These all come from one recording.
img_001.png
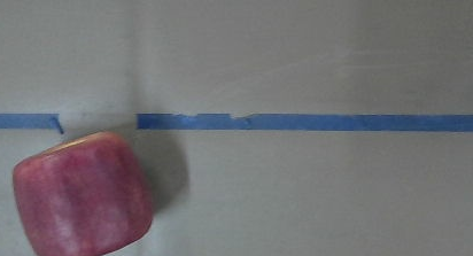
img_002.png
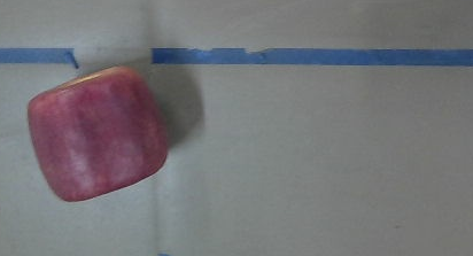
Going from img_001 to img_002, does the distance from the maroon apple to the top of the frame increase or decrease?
Decrease.
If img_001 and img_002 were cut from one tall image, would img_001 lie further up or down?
Up.
